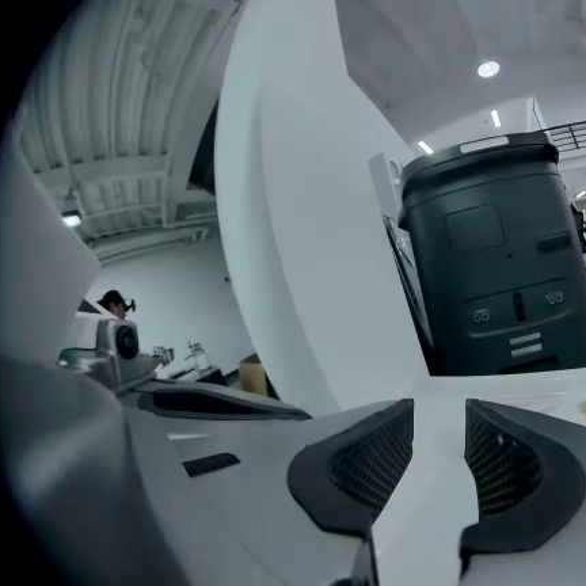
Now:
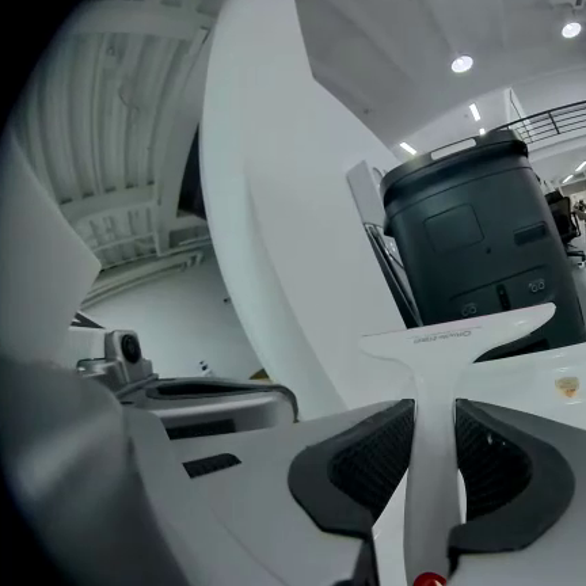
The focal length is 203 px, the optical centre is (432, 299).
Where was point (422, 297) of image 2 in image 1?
[432, 297]
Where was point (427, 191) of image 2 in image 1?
[451, 186]
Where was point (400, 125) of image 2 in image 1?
[420, 123]
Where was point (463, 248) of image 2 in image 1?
[482, 250]
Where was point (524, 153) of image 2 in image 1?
[554, 160]
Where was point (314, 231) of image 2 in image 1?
[327, 209]
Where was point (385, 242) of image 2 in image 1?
[397, 235]
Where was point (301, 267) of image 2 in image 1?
[308, 248]
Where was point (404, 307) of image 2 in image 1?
[411, 305]
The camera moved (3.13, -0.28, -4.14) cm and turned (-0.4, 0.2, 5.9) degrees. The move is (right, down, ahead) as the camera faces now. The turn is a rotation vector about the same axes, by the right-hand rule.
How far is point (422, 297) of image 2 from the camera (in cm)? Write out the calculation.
Match in image 1: (432, 297)
Lens distortion: small
Without the rotation = (432, 297) rotated by (0.4, -0.2, -5.9) degrees = (431, 296)
Shift in x = 431 - 422 = 9 px, too small to triangulate
Estimated depth ≈ 68.0 cm
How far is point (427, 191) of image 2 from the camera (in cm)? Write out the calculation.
Match in image 1: (451, 186)
Lens distortion: too large to triangulate
Estimated depth ≈ 56.8 cm
